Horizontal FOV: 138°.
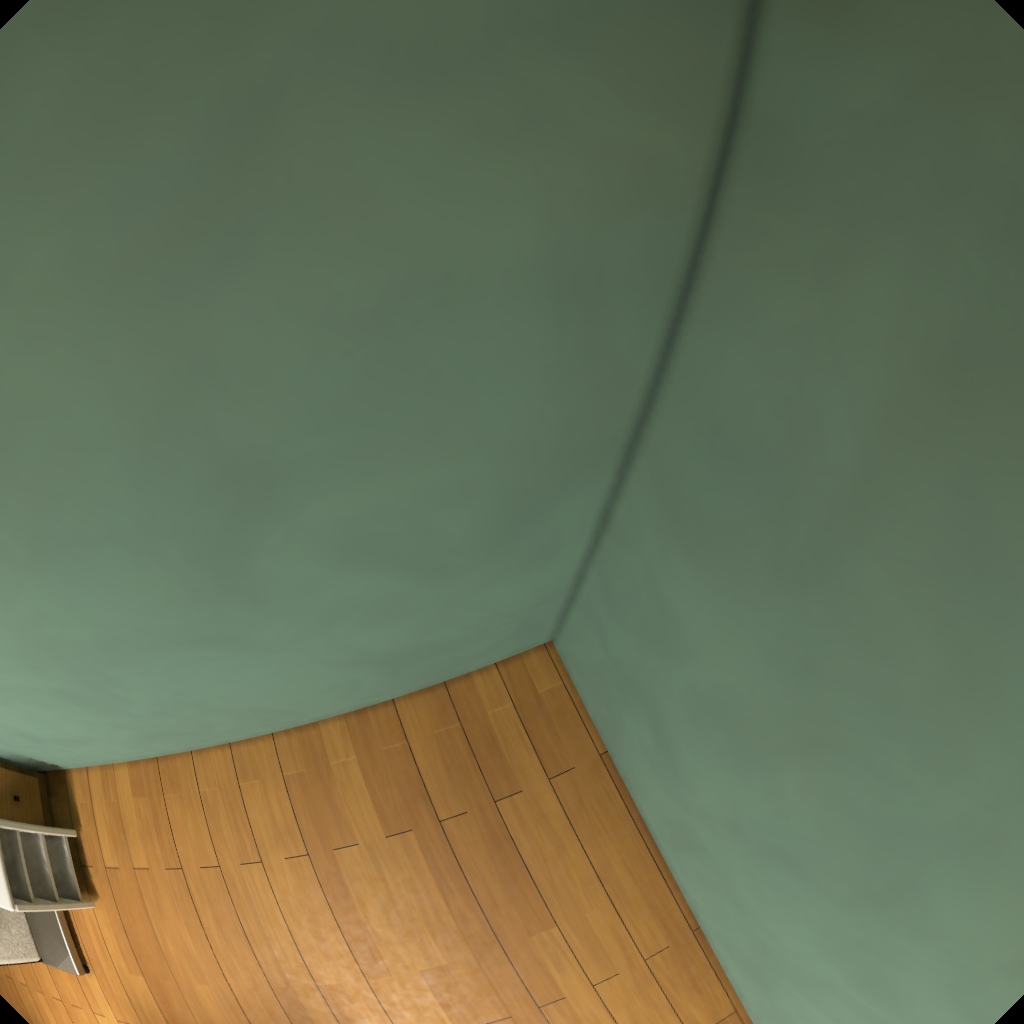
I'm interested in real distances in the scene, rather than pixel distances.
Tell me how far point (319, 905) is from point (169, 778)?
922mm

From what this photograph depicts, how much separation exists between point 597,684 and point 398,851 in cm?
106.8

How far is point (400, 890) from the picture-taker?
1.165m

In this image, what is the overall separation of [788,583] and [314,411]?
28.58 inches

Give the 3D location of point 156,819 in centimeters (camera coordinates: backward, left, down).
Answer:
(-110.8, 167.9, 145.2)

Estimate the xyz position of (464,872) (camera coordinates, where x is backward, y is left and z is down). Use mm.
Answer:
(-1240, 187, 1420)

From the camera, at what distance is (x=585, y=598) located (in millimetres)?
1359

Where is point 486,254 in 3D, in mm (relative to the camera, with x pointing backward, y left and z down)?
(-424, 29, -295)

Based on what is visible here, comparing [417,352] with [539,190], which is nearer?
[539,190]

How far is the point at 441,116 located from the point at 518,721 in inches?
73.32

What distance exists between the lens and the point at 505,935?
1.074m

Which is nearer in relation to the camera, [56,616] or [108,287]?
[108,287]

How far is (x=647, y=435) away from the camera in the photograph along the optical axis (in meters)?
0.806

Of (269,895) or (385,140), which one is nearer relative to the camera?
(385,140)

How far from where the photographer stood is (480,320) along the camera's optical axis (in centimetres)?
49.5

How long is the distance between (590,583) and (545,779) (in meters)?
0.906

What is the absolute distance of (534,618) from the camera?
1504 mm

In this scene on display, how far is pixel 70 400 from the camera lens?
0.951 feet

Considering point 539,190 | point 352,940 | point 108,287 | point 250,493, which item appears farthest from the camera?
point 352,940

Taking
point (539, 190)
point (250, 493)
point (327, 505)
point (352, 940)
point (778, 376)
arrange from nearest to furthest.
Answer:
point (539, 190) < point (778, 376) < point (250, 493) < point (327, 505) < point (352, 940)

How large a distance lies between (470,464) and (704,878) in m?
1.571

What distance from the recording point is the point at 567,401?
68.1cm

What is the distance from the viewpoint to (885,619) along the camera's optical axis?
1.279 ft
